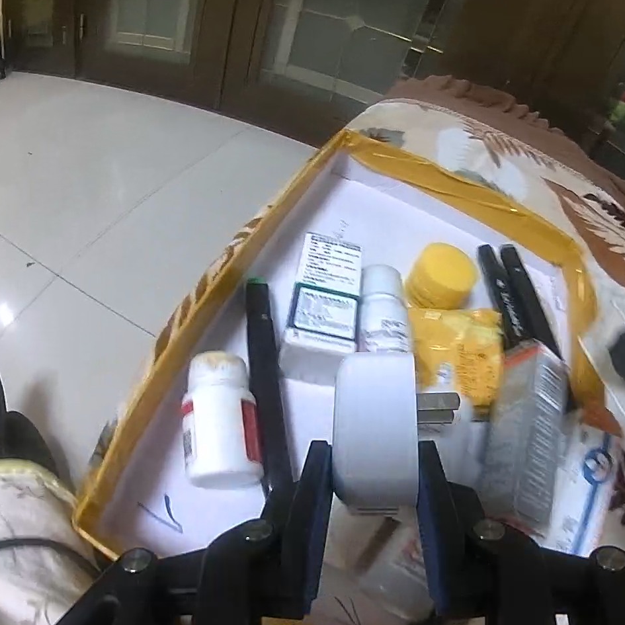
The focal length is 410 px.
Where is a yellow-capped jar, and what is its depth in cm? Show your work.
Location: (440, 276)
Edge pixels: (413, 265), (470, 292)
Size in pixels = √((470 − 413)² + (292 − 265)²) = 63 px
Real size ≈ 3.9 cm
Distance from the camera = focal length × real size / size in pixels = 410 × 3.9 / 63 = 25.4 cm
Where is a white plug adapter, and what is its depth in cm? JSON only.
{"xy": [374, 428], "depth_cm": 11.2}
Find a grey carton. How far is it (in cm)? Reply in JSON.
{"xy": [527, 439], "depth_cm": 17.4}
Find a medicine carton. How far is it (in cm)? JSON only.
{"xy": [322, 299], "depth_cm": 20.4}
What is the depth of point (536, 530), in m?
0.166
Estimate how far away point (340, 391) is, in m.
0.118
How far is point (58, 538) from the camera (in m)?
0.115
